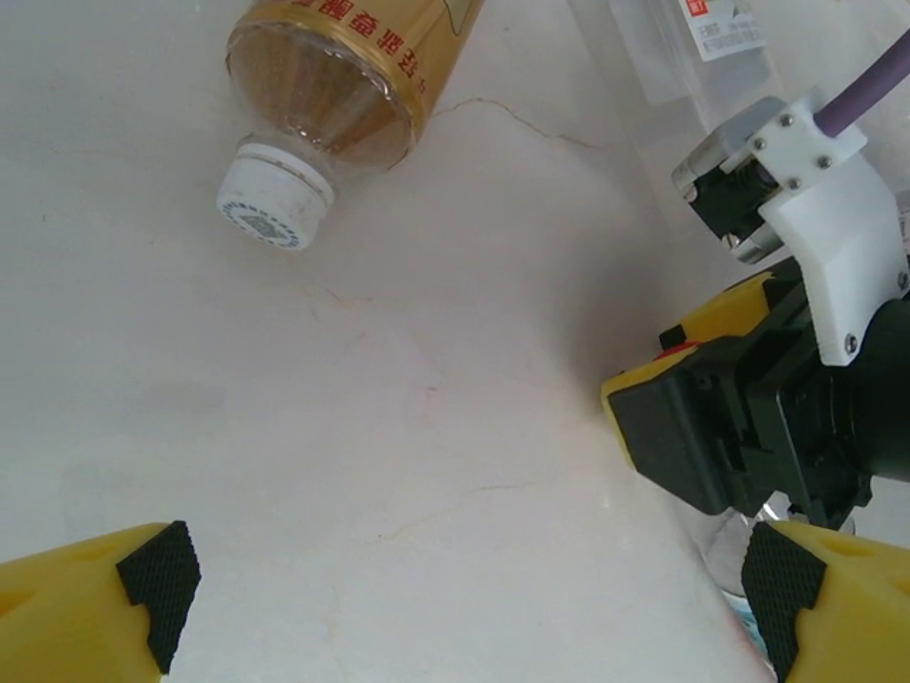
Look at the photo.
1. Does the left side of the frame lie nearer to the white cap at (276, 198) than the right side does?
Yes
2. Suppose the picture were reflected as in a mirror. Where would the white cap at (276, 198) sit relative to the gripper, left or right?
Right
